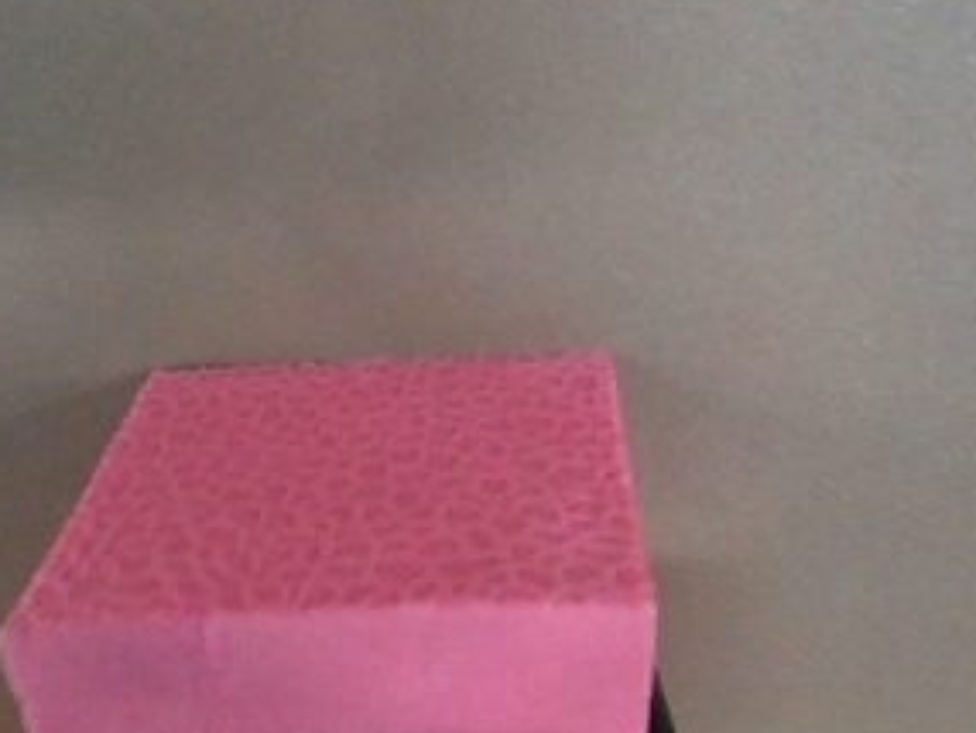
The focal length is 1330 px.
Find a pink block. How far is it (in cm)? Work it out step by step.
Location: (333, 628)
Edge pixels: (23, 711), (650, 697)
Apparent size = √((650 − 23)² + (711 − 697)²) = 627 px
Physical size ≈ 5.6 cm
Distance = focal length × physical size ÷ apparent size = 1330 × 5.6 ÷ 627 = 11.9 cm
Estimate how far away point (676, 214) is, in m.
0.16
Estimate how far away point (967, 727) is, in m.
0.18
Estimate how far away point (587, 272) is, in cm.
16.6
